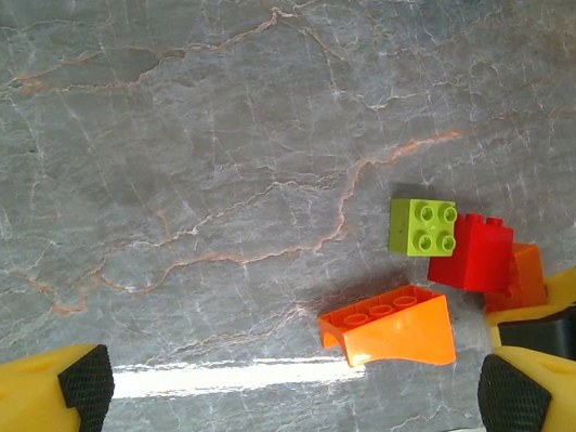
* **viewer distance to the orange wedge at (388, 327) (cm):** 21.6
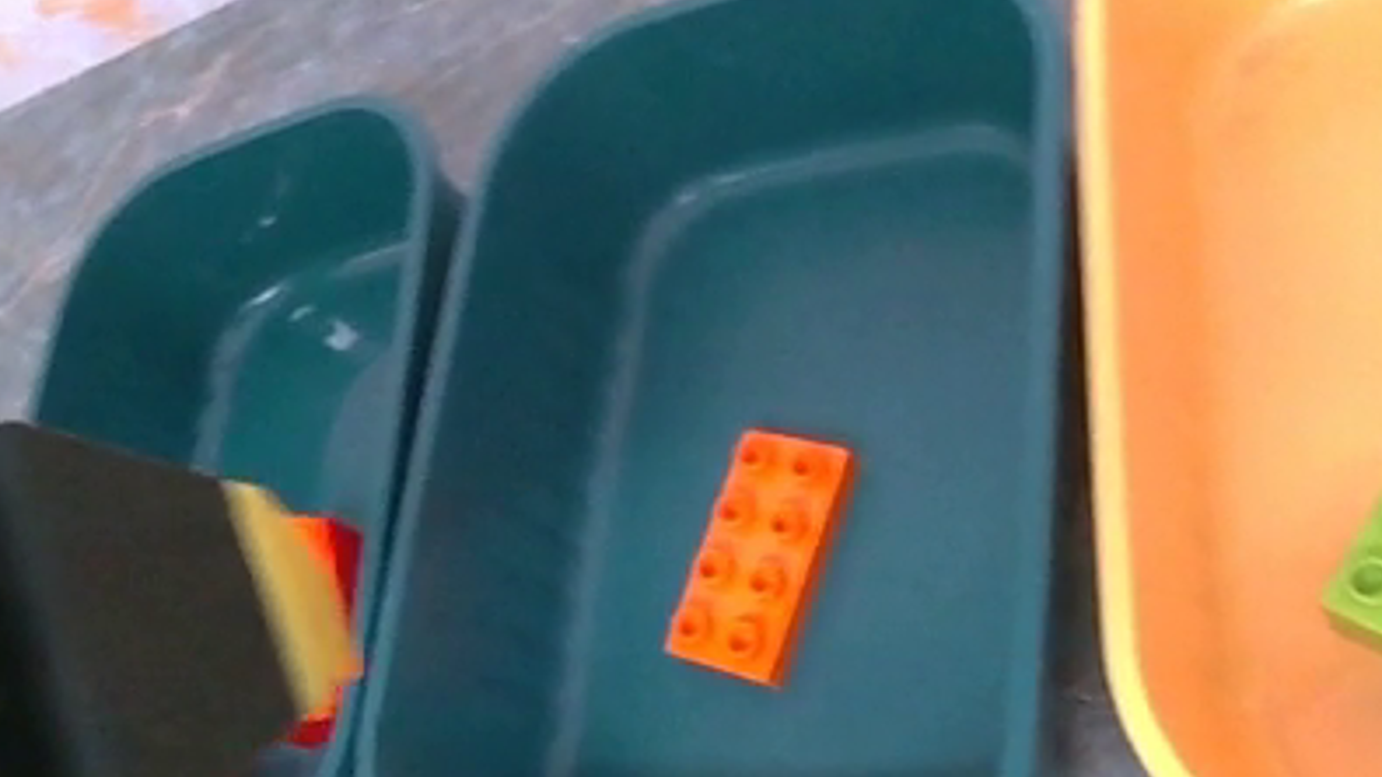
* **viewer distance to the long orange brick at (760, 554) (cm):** 35.4
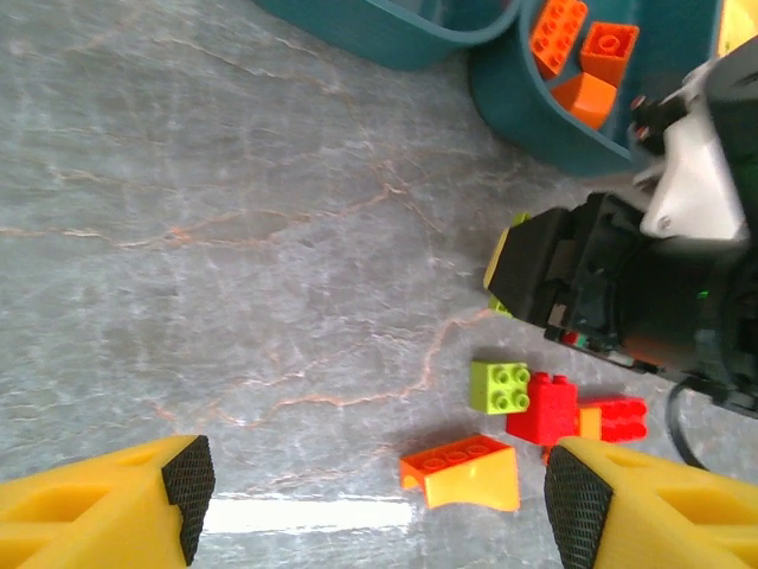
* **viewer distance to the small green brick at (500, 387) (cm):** 29.5
